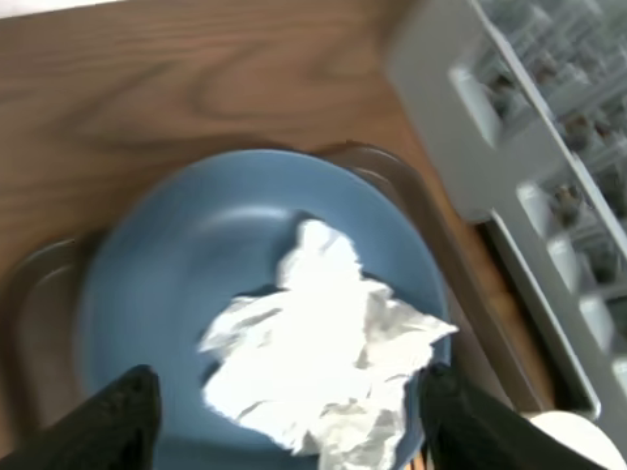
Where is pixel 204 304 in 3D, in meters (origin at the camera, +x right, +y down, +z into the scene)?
(-0.068, 0.043, 0.259)

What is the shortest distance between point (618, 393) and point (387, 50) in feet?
0.993

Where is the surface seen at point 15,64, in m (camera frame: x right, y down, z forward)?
(-0.205, -0.117, 0.276)

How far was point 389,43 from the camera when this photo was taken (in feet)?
1.233

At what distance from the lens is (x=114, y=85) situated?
0.291 meters

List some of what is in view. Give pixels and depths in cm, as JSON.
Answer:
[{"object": "tissue", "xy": [315, 341], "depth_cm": 24.8}, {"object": "plate", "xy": [192, 248], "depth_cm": 26.3}]

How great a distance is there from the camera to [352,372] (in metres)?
0.250

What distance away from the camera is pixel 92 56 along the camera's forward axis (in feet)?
0.963

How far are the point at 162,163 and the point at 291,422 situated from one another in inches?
7.28

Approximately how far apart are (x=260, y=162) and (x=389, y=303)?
11.5 centimetres

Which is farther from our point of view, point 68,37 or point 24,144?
point 68,37

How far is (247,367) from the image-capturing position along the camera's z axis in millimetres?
241

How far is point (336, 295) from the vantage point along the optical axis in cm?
25.5

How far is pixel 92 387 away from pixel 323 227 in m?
0.155

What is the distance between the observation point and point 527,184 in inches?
11.10

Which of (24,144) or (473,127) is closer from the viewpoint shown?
(24,144)

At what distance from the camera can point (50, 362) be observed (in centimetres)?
22.9

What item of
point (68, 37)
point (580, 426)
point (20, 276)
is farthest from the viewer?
point (68, 37)
